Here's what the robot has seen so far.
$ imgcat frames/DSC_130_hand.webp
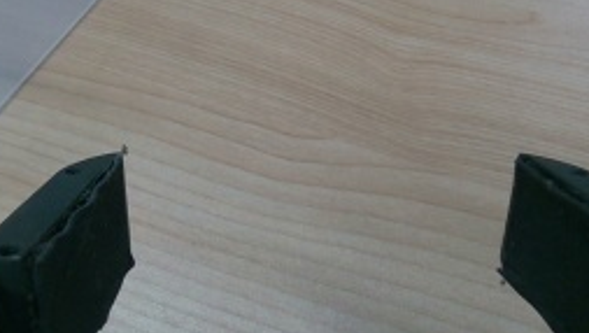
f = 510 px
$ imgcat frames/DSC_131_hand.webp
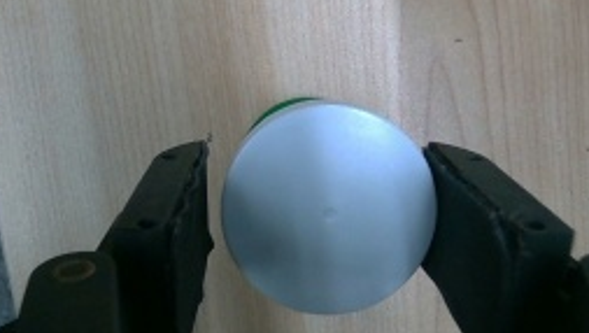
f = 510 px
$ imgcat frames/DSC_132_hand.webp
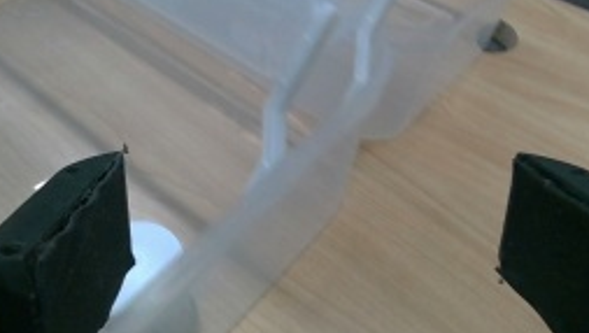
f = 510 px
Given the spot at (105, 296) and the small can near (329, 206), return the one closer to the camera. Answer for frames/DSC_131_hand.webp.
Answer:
the spot at (105, 296)
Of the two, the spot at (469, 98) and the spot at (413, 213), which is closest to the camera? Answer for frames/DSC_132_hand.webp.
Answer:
the spot at (413, 213)
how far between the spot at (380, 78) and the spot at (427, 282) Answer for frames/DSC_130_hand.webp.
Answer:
8 cm
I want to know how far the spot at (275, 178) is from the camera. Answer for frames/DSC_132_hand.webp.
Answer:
17 cm
